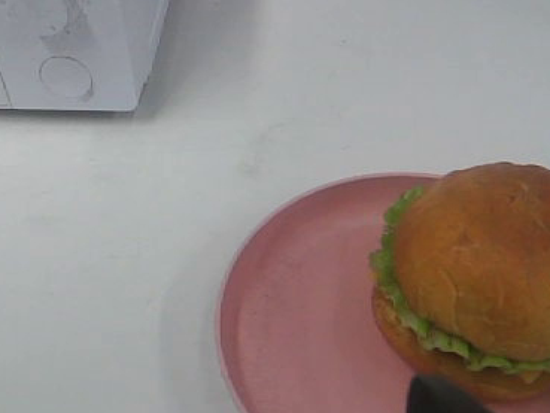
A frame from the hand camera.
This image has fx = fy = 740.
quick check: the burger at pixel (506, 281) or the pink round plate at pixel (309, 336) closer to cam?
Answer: The burger
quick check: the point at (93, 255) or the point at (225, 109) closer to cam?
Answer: The point at (93, 255)
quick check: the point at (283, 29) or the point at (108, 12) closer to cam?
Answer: The point at (108, 12)
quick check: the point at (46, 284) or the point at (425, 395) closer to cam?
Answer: The point at (425, 395)
